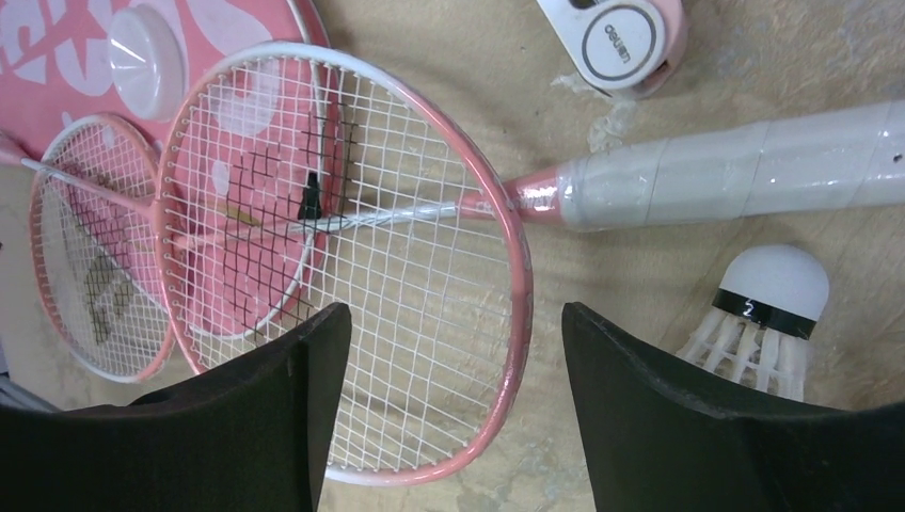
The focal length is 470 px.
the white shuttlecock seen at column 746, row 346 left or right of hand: right
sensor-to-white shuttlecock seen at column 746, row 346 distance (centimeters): 14
